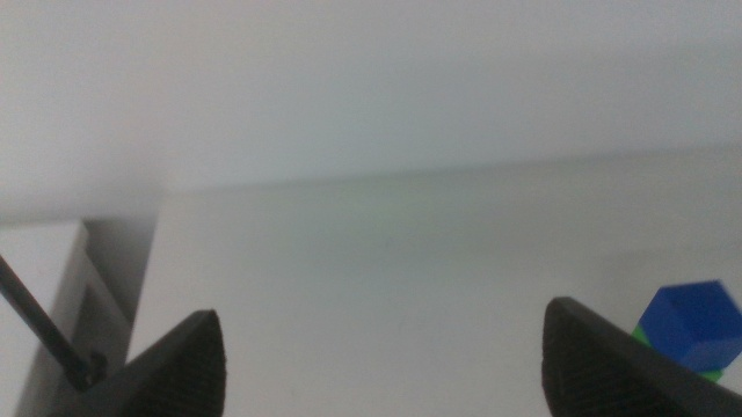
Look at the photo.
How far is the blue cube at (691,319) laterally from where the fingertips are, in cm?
I'd say 24 cm to the right.
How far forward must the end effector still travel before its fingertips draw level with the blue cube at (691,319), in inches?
Approximately 9 in.
